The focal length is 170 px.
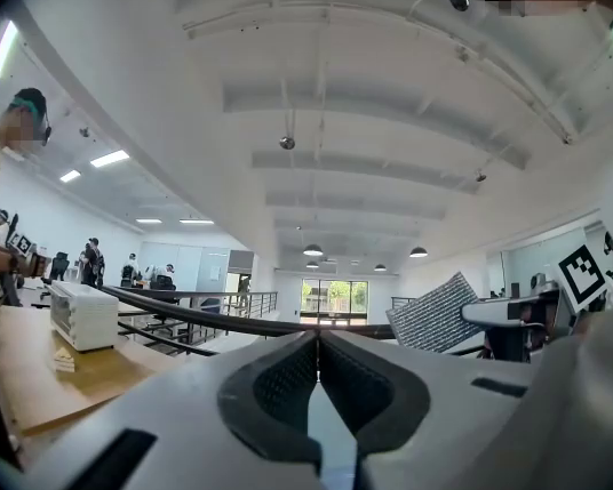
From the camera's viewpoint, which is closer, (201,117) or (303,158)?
(201,117)

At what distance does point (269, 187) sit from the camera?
4.345 meters

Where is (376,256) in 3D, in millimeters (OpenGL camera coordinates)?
(3067, -497, -7186)

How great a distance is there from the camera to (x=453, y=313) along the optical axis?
17.9 centimetres

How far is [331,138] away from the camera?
2.852 metres

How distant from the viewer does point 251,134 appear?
278.5 cm

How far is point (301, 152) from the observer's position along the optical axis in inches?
127.39

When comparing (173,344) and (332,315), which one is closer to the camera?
(173,344)

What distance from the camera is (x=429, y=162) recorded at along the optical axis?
2.990 m

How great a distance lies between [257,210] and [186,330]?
315.4 centimetres

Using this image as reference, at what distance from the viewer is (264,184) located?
13.861 feet

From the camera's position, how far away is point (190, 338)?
2.101 m

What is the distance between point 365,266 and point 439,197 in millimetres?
4226

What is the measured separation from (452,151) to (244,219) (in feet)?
14.854

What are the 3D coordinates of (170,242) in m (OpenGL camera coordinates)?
(-4.585, 0.093, -5.054)

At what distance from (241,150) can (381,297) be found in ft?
23.162

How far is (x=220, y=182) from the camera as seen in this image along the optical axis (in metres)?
2.491

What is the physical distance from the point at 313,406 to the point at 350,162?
151.07 inches

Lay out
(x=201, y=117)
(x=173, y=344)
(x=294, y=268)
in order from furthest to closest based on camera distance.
(x=294, y=268) → (x=201, y=117) → (x=173, y=344)

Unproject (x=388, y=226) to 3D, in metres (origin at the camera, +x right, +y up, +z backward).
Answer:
(2.870, 0.654, -5.701)

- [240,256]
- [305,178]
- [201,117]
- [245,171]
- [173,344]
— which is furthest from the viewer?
[240,256]

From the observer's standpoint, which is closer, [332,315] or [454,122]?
[454,122]

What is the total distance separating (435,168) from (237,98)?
4.030m
